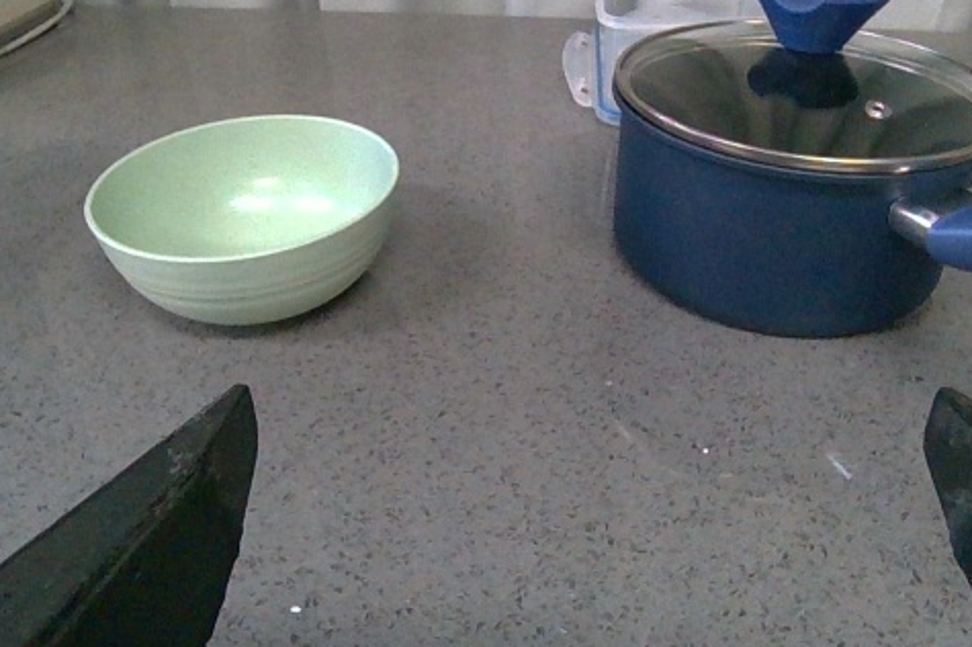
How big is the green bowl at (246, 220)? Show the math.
Real span ≈ 12.4 cm
Edge pixels: (91, 230), (392, 212)
Span in pixels = √((392 - 91)² + (230 - 212)²) = 302 px
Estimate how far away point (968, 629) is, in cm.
24.1
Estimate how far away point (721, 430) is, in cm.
31.2
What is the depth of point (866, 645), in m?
0.237
